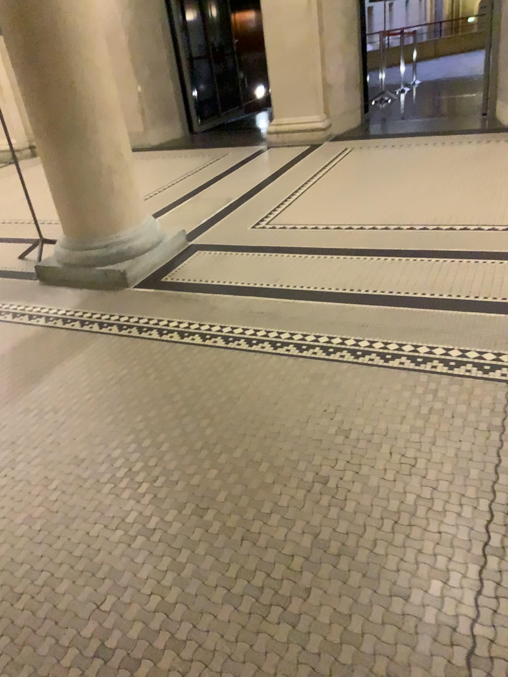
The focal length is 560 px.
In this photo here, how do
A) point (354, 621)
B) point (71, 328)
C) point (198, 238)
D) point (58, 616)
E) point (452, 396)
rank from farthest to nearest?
point (198, 238) → point (71, 328) → point (452, 396) → point (58, 616) → point (354, 621)

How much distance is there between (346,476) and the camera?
5.82ft

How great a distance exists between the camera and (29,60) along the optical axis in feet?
9.74

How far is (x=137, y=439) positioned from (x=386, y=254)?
1884mm

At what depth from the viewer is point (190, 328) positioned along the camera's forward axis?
280cm

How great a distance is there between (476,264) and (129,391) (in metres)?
1.91

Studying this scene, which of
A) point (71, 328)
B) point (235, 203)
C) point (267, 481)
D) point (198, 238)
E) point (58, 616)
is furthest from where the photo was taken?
point (235, 203)

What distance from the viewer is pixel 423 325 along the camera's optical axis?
2.53 m

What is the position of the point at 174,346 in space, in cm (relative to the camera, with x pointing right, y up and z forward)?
(-37, -7, 267)

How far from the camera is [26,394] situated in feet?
8.07

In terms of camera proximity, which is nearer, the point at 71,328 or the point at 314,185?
the point at 71,328

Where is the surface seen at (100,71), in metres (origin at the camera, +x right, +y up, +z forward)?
(-0.83, 1.42, 3.09)

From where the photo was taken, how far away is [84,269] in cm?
350

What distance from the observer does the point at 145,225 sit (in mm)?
3646

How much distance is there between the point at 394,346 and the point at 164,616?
4.72 feet

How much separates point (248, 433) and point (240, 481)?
232 millimetres

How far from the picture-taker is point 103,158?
3.25 meters

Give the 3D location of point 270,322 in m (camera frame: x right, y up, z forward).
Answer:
(0.08, 0.04, 2.75)

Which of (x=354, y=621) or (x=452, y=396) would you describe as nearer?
(x=354, y=621)

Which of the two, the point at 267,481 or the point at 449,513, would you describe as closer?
the point at 449,513

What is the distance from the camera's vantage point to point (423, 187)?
4277 millimetres

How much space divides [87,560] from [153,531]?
0.20m

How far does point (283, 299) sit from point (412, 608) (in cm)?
181
